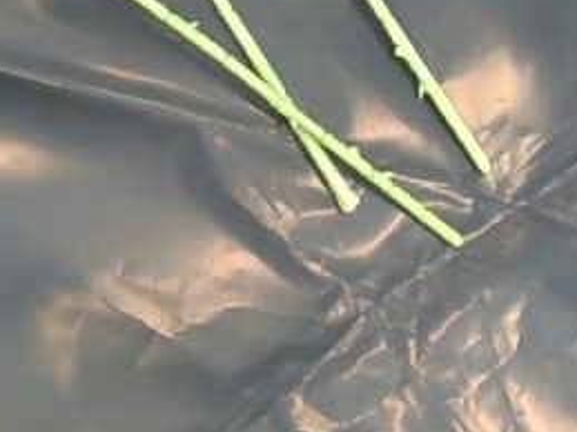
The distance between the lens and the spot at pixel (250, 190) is 0.353 m.
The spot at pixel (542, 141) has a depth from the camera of 0.395 m.
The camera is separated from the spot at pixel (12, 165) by 0.323 m.
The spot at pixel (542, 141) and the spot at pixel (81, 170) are 0.194 m apart.
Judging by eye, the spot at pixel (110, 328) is 0.333 m from the camera.
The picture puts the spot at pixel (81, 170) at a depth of 0.332 m.
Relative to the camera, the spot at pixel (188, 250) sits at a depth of 0.344 m.
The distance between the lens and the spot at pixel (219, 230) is 0.349 m.
